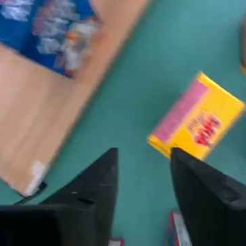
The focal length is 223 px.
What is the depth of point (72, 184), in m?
0.069
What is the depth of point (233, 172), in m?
0.288
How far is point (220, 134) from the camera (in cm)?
17.6
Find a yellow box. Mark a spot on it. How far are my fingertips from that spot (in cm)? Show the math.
Where the fingertips would meet: pixel (150, 160), depth ≈ 10.9 cm
Yellow box: pixel (198, 126), depth ≈ 17.8 cm
Ahead = object depth − fingertip depth = 17.8 − 10.9 = 6.9 cm
Right of the fingertips ≈ 4.5 cm
Down from the fingertips ≈ -1.5 cm
Straight-line distance = √(ahead² + right² + down²) = √(6.9² + 4.5² + (-1.5)²) = 8.4 cm
